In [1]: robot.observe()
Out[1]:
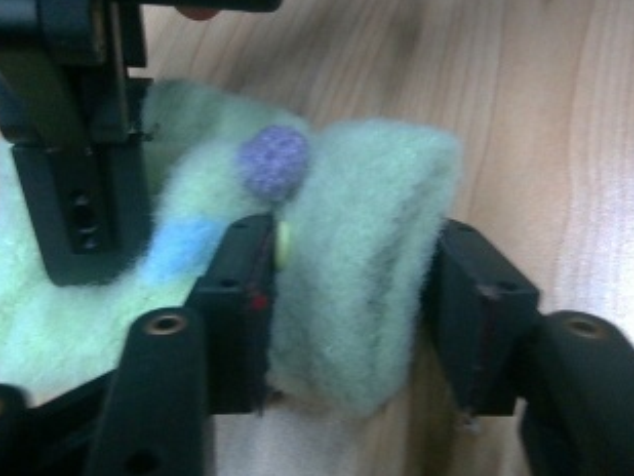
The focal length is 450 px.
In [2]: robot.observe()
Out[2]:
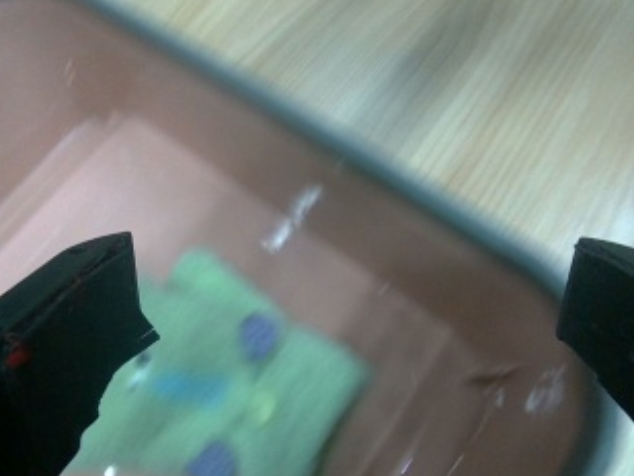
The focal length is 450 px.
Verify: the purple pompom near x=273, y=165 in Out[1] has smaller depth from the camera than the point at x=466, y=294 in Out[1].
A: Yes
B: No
B
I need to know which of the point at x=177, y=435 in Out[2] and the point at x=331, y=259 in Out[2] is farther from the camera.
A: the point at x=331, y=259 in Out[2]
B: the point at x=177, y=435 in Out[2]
A
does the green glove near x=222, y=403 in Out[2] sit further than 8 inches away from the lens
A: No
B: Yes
A
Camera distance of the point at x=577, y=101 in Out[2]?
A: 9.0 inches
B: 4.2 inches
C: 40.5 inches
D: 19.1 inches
A
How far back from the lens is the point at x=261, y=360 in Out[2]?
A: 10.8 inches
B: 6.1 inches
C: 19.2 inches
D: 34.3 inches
B
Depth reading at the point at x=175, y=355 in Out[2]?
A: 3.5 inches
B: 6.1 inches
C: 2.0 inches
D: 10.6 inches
B
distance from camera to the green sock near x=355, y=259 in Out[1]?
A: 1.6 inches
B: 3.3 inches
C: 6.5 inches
B
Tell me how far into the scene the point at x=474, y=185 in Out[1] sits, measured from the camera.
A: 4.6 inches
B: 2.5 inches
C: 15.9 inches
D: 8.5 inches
A
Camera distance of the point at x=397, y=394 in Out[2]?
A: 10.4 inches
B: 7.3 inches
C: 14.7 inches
B
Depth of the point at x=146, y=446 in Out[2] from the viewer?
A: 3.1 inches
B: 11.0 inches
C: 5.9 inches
C
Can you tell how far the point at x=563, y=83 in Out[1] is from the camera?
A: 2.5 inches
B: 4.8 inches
B
